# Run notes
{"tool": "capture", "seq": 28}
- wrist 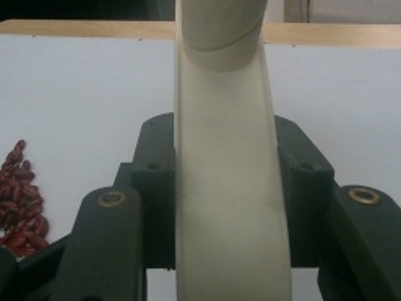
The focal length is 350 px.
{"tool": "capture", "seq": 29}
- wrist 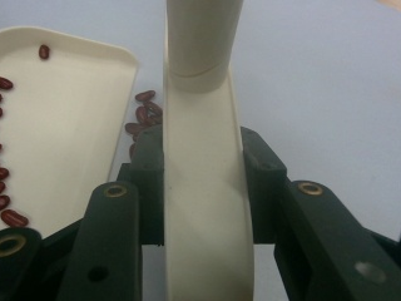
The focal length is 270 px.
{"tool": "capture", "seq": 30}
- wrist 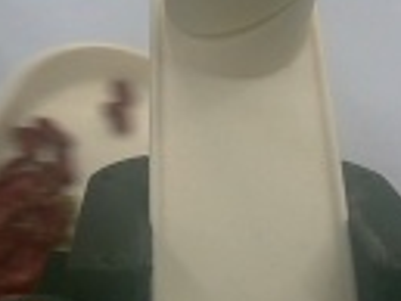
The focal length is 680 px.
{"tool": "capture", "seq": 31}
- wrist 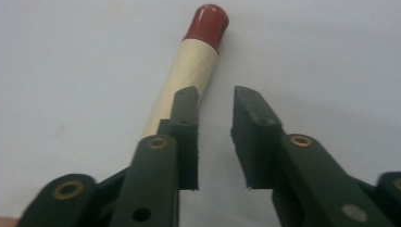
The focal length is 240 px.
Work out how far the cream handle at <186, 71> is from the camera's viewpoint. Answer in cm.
11.4
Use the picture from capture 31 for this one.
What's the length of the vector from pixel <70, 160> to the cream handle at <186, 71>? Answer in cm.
8.8
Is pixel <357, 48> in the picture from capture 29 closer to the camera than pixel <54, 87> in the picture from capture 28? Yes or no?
Yes
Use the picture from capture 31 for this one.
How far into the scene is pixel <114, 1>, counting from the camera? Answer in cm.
17.9
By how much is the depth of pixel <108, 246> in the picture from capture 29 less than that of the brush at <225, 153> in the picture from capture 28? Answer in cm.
3.3
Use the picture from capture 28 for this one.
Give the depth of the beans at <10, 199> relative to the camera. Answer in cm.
27.4
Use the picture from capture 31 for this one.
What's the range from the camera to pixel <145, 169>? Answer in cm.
6.3
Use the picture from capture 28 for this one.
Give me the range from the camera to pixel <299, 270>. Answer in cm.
20.3
